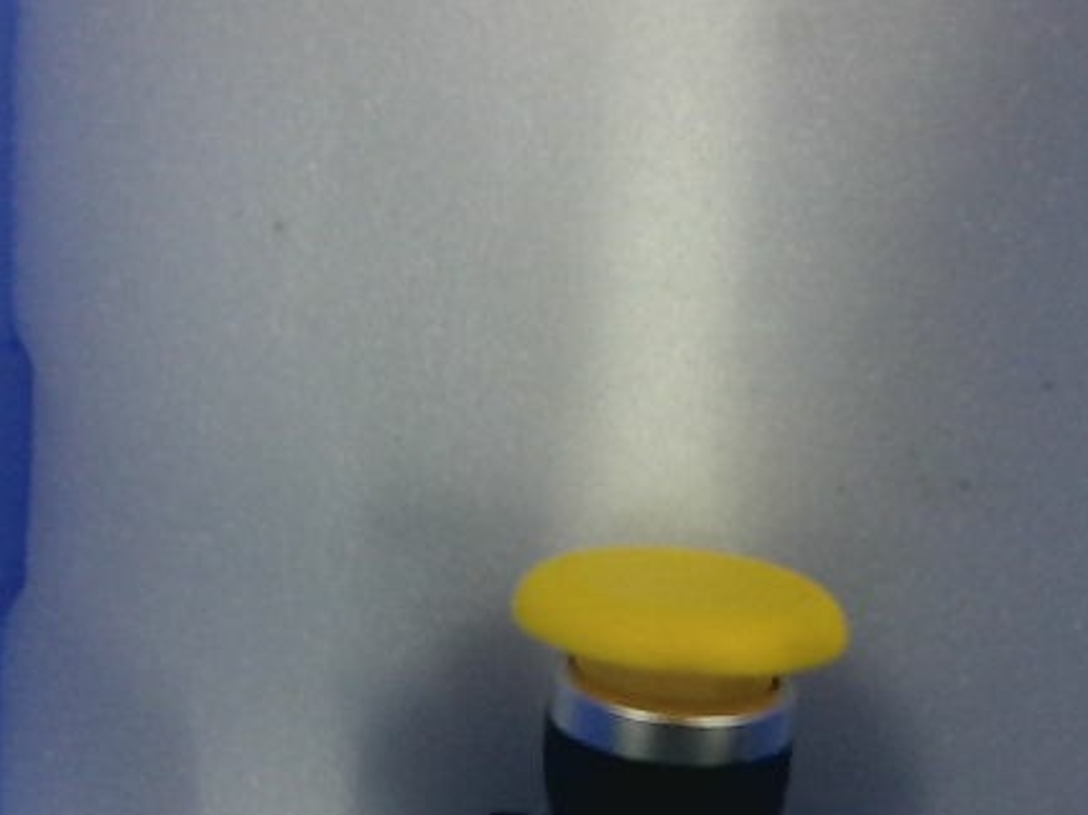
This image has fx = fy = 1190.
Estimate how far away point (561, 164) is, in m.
0.155
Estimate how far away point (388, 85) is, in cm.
15.4
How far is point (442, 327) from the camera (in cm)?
15.7
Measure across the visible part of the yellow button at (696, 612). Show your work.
Physical size ≈ 4.4 cm
Edge pixels: (516, 594), (846, 627)
Size in pixels = √((846 − 516)² + (627 − 594)²) = 332 px
